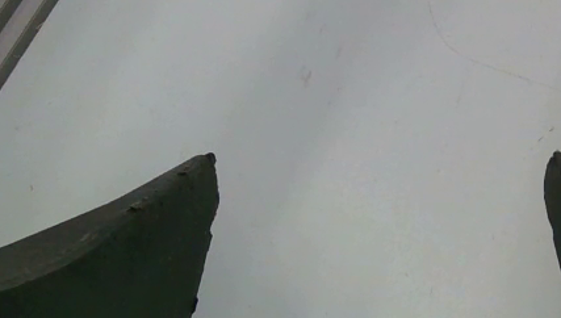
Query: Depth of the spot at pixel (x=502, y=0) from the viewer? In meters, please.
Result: 0.395 m
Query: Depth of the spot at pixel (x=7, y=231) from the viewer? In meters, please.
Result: 0.380 m
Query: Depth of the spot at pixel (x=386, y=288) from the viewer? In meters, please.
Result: 0.369 m
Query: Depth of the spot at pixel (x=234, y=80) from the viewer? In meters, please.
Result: 0.390 m
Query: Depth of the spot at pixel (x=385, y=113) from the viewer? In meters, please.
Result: 0.385 m
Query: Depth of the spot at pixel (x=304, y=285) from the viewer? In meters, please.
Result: 0.371 m
